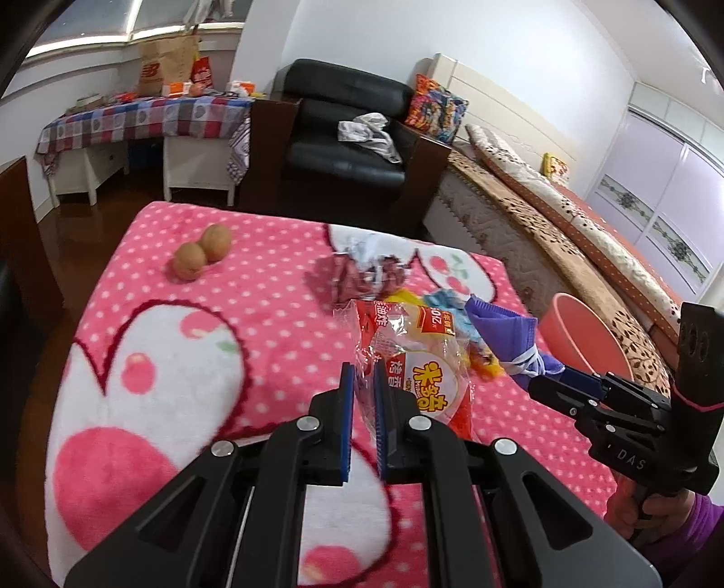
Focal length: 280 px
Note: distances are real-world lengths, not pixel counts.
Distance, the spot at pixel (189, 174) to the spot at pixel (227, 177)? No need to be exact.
0.21 meters.

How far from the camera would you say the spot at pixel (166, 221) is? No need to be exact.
0.24 meters.

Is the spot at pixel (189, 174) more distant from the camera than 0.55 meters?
Yes.

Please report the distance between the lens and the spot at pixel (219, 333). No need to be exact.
0.20 meters.

